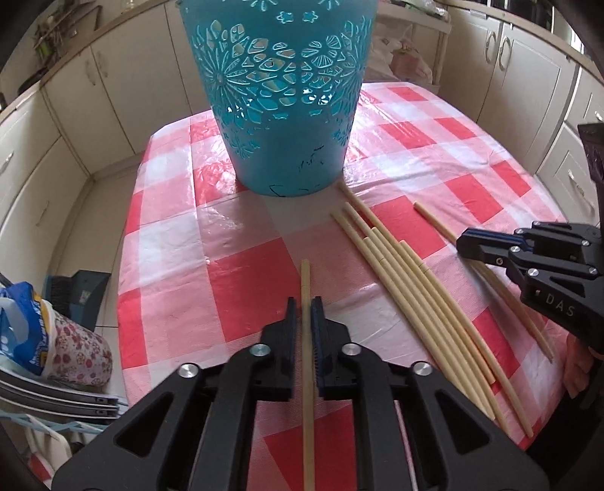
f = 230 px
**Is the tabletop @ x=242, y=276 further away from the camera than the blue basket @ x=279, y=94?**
yes

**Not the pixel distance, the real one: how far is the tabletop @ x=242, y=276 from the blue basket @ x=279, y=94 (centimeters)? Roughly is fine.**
About 11 cm, straight-line.

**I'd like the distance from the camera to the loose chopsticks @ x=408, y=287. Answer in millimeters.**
It's about 135 mm away.

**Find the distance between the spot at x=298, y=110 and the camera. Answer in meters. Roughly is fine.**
It's about 0.12 m away.

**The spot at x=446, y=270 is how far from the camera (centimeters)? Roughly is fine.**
14 cm, roughly.

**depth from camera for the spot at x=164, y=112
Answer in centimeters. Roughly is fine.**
Approximately 77 cm.

